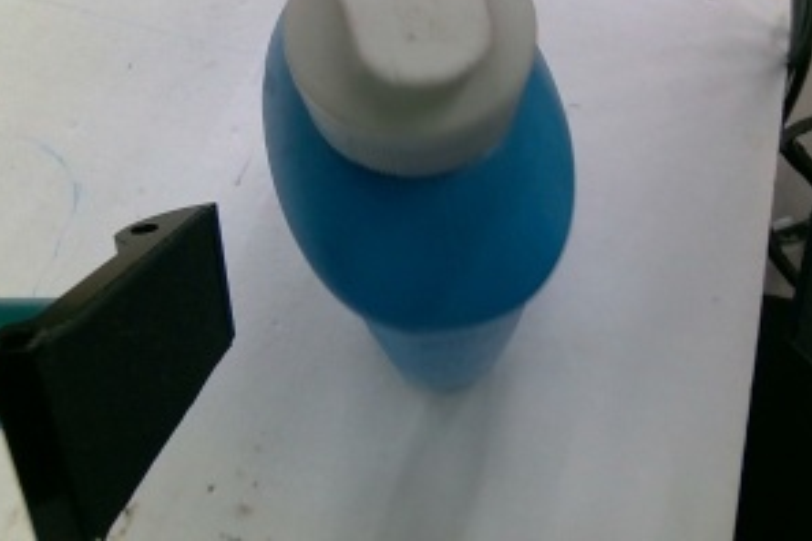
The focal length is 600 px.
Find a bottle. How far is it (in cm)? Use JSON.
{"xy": [419, 129], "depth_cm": 7.0}
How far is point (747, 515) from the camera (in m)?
0.243
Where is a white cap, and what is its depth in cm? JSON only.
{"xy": [411, 15], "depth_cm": 6.6}
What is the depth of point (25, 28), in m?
0.297
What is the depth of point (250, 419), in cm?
23.7
